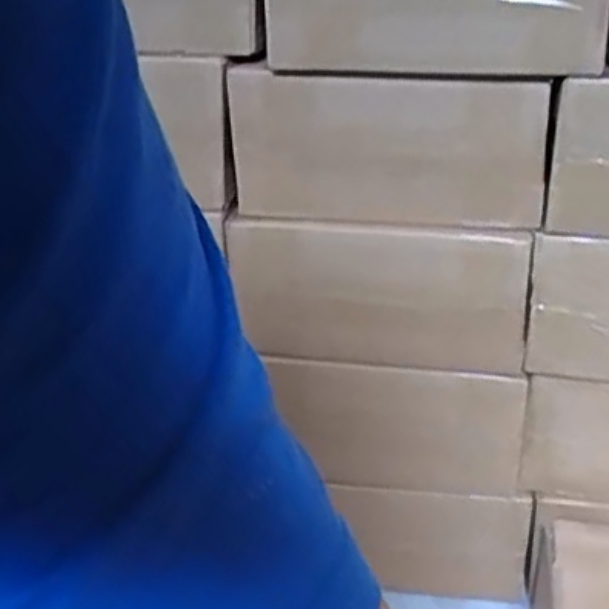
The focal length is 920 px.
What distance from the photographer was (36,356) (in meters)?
0.21

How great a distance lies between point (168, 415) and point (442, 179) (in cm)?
57.0

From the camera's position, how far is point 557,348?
790 mm

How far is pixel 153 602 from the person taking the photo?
225 millimetres

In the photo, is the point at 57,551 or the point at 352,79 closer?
the point at 57,551

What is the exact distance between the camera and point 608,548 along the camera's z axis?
783 millimetres

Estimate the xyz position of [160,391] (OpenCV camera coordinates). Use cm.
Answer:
(-3.5, 2.1, 22.5)

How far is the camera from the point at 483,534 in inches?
33.82

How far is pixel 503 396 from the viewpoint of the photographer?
2.652 feet

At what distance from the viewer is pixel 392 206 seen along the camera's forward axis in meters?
0.78

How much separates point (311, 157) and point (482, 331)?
0.683ft

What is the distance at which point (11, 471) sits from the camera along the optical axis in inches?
8.33

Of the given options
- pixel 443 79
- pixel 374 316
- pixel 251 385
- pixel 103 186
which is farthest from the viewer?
pixel 374 316

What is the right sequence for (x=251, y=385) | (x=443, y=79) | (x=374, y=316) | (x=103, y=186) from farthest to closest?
(x=374, y=316), (x=443, y=79), (x=251, y=385), (x=103, y=186)

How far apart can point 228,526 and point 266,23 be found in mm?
605

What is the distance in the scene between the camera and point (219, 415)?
0.764 feet

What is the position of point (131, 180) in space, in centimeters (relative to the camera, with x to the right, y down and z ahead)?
(-4.0, -2.9, 21.6)

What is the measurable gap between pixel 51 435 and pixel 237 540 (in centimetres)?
5.4

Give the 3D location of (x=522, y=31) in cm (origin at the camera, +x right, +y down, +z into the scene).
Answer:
(17.2, -21.5, 72.1)

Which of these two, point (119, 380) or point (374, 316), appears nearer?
point (119, 380)

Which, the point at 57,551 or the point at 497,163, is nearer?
the point at 57,551

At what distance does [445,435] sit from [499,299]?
137 mm

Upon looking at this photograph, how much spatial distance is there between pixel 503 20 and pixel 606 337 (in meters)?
0.28
